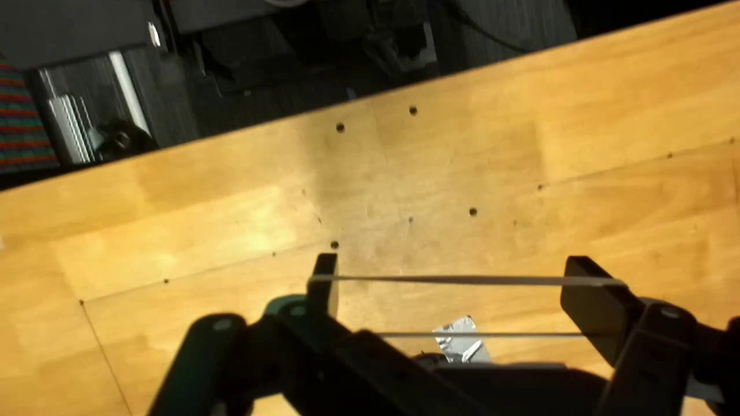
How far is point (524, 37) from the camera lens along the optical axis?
49.97 inches

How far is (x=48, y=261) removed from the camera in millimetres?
478

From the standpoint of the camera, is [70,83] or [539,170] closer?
[539,170]

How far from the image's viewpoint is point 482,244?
475 millimetres

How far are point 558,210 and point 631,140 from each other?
4.08 inches

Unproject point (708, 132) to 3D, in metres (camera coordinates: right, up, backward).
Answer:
(0.357, 0.083, -0.449)

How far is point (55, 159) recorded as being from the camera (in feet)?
3.896

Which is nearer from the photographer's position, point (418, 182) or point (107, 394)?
point (418, 182)

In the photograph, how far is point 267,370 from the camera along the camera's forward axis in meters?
0.103

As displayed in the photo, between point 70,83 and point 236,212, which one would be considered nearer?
point 236,212

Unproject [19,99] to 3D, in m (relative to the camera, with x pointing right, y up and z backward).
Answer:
(-0.914, 0.289, -1.104)

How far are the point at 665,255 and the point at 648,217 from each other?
0.050 meters

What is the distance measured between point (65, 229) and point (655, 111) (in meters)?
0.648

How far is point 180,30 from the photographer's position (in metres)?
0.442

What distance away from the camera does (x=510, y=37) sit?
1267 mm

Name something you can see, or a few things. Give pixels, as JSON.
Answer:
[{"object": "rubber band", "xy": [480, 279]}]

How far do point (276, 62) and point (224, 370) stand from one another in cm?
125.3

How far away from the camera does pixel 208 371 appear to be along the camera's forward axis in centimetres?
8.8
